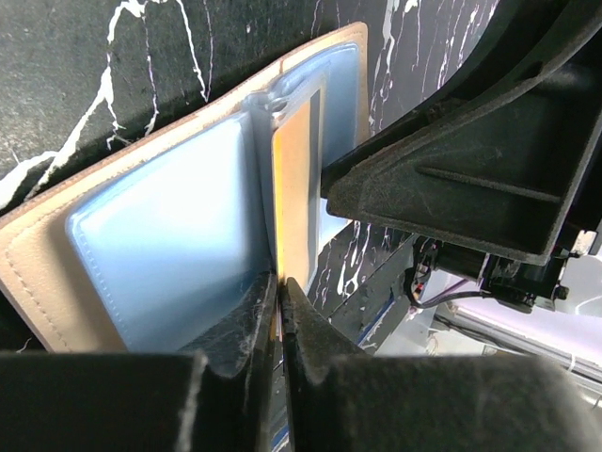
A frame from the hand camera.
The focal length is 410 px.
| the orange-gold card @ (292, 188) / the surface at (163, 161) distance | 2 inches |
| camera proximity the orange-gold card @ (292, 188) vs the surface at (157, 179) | the surface at (157, 179) |
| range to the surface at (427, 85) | 12 inches |
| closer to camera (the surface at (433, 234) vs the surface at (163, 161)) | the surface at (163, 161) |
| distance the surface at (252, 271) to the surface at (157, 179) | 2 inches |
